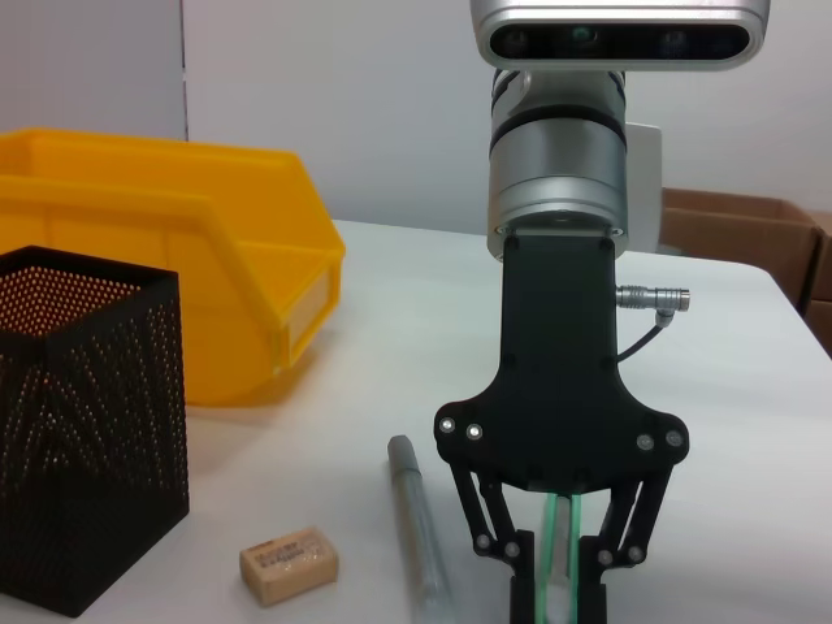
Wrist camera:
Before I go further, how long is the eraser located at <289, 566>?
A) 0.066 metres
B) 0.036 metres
B) 0.036 metres
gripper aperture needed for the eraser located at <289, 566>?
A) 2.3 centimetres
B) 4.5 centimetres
A) 2.3 centimetres
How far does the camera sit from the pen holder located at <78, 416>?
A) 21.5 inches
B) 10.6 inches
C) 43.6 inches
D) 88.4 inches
B) 10.6 inches
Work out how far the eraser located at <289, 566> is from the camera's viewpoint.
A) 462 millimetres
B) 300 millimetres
B) 300 millimetres
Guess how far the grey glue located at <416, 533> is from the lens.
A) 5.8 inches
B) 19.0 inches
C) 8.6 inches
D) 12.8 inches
D) 12.8 inches
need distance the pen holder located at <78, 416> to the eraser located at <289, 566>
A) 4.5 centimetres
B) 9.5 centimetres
B) 9.5 centimetres
